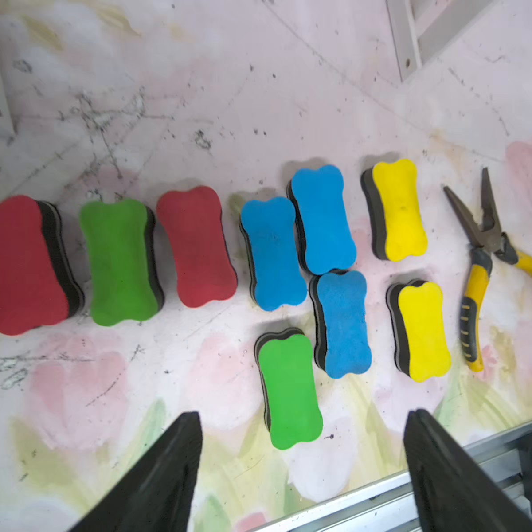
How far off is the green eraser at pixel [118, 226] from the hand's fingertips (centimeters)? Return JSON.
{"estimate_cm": 15.5}

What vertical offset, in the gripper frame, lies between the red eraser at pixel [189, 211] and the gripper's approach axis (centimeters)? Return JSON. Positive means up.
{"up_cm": 2.7}

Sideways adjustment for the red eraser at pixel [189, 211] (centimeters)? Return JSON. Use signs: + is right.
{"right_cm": -7.2}

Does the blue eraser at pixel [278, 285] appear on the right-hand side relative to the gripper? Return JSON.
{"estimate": false}

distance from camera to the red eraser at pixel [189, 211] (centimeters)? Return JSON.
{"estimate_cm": 19.0}

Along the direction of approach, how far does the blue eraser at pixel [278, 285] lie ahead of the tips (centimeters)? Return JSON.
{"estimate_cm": 11.2}

